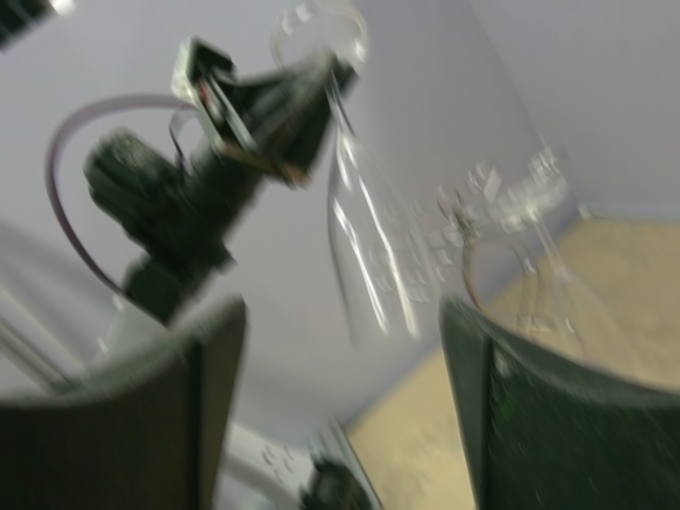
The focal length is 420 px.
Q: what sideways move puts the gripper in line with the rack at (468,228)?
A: It's 0.133 m to the right.
